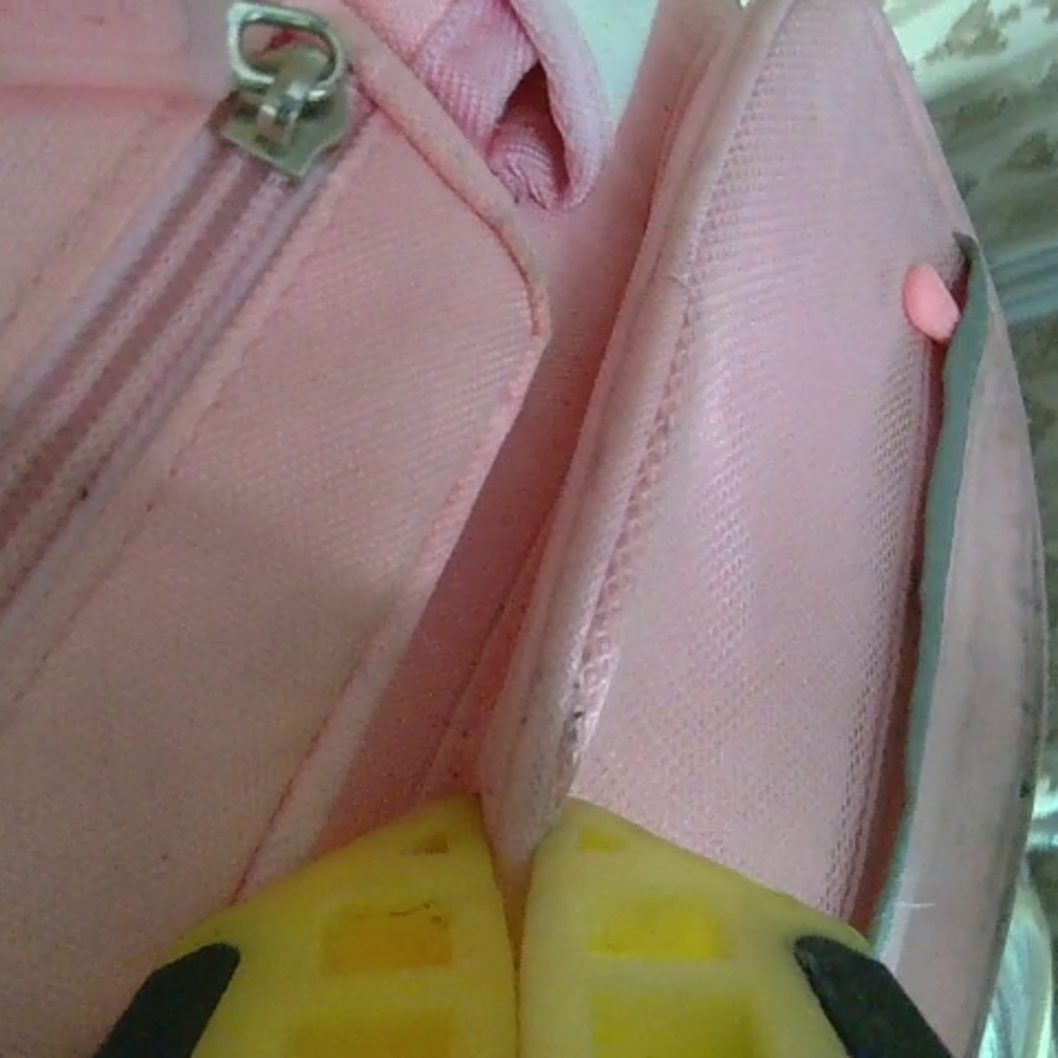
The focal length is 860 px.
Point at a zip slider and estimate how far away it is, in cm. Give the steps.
Position in the image: (289, 120)
Edges: (239, 88), (347, 94)
Size in the image = √((347 - 239)² + (94 - 88)²) = 108 px
Real size ≈ 1.0 cm
Depth = focal length · real size / size in the image = 860 · 1.0 / 108 = 8.0 cm
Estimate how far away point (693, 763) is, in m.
0.106
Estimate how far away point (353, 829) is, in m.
0.083
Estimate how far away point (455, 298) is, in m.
0.091
